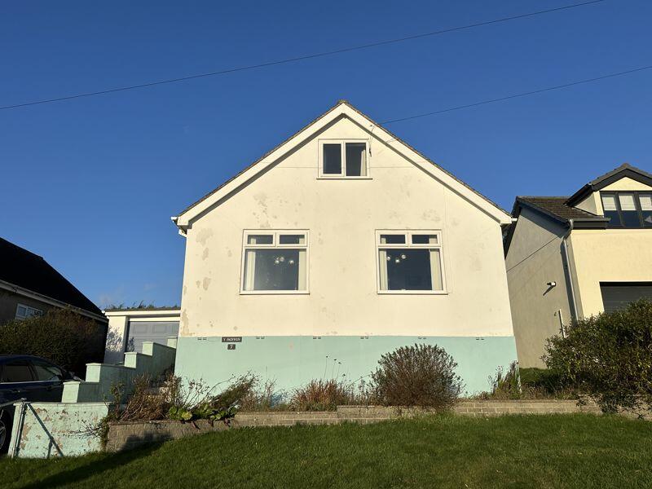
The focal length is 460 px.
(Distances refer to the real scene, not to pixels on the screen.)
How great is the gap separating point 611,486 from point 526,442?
77.4 inches

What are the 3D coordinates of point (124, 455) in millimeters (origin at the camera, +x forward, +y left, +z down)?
(7742, 3376, 3526)

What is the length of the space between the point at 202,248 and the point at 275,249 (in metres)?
1.94

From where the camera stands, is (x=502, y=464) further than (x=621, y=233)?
No

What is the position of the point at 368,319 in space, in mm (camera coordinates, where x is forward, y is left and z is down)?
(11695, -1082, 1885)

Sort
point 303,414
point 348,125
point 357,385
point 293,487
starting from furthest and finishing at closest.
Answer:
point 348,125
point 357,385
point 303,414
point 293,487

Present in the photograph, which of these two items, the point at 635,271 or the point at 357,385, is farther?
the point at 635,271

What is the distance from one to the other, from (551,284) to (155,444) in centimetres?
1479

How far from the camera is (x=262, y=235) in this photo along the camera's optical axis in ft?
41.1

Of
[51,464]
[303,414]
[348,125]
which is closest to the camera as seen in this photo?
[51,464]

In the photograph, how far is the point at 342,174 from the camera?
1305cm

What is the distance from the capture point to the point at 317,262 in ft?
39.7

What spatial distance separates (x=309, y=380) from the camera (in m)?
11.3

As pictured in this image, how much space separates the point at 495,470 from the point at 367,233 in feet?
23.2

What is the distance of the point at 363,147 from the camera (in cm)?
1355

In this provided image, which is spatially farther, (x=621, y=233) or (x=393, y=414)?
(x=621, y=233)

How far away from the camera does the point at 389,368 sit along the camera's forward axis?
9828 mm

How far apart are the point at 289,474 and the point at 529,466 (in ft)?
11.0

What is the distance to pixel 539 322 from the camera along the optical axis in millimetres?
18656

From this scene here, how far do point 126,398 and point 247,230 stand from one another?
502 centimetres

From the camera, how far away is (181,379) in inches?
420

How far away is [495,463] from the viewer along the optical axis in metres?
6.62

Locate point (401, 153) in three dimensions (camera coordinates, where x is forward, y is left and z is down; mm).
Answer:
(13141, -2141, -2581)
